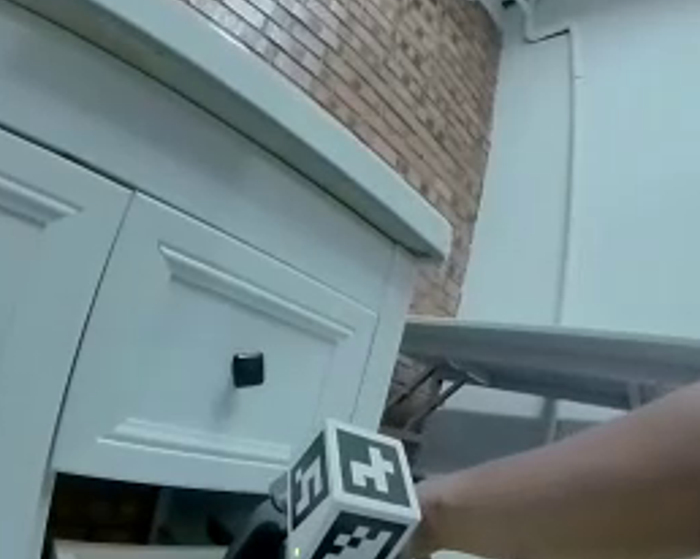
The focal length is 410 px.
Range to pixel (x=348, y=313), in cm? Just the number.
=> 44.1
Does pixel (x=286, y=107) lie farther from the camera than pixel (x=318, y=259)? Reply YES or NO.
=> NO.
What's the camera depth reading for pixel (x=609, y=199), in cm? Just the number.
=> 117.3
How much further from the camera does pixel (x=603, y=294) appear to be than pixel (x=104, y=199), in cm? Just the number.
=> 80.6
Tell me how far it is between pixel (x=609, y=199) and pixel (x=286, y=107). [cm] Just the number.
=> 118.0
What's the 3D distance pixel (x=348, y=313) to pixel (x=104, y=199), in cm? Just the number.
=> 26.3
